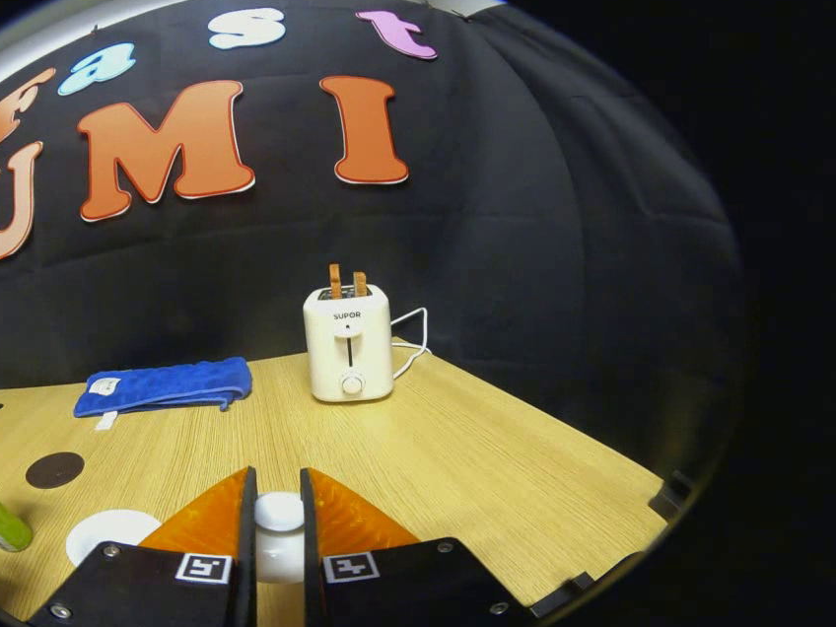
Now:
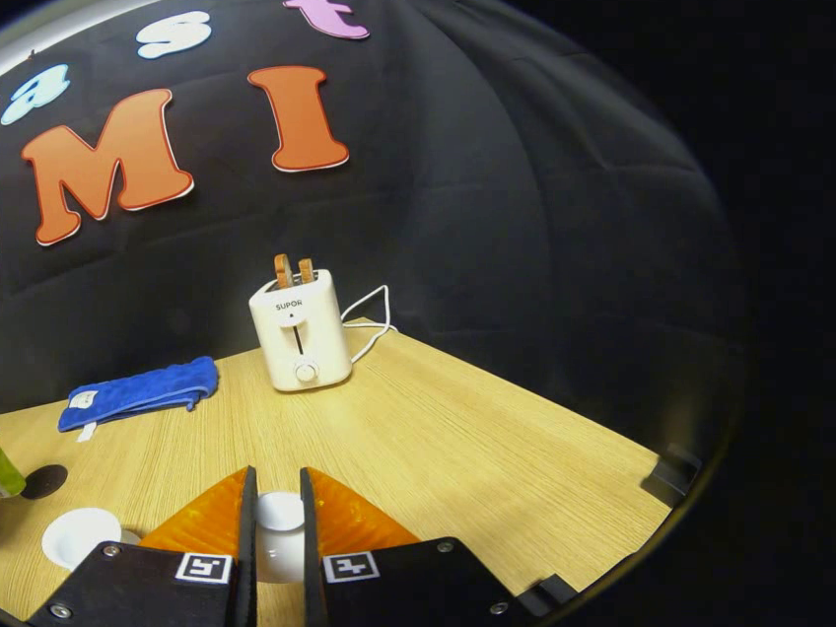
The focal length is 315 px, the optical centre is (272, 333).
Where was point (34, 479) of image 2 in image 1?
[43, 466]
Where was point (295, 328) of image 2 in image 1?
[349, 340]
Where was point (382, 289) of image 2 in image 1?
[420, 311]
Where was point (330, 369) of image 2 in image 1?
[376, 384]
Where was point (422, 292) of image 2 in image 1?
[459, 318]
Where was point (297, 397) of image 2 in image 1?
[337, 408]
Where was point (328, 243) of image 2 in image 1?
[376, 258]
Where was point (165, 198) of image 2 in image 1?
[223, 191]
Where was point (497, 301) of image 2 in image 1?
[529, 333]
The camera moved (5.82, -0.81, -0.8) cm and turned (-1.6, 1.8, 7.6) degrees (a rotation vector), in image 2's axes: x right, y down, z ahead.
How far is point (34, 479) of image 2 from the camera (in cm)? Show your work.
Match in image 1: (43, 466)
Lens distortion: too large to triangulate
Depth by eye ≈ 33.3 cm
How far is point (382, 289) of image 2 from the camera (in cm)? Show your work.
Match in image 1: (420, 311)
Lens distortion: too large to triangulate
Depth by eye ≈ 69.4 cm
